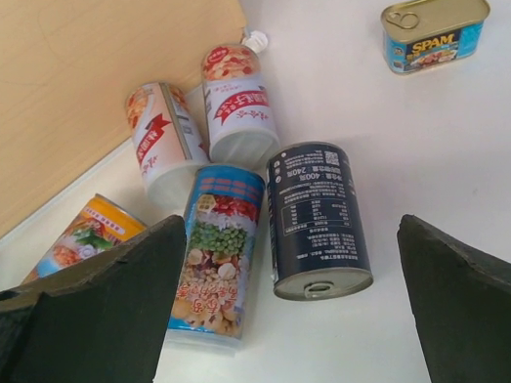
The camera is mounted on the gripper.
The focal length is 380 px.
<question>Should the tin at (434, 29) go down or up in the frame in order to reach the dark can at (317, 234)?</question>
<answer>down</answer>
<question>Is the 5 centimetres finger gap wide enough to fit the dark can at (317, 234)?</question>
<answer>no</answer>
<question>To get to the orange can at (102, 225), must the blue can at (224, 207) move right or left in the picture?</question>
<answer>left</answer>
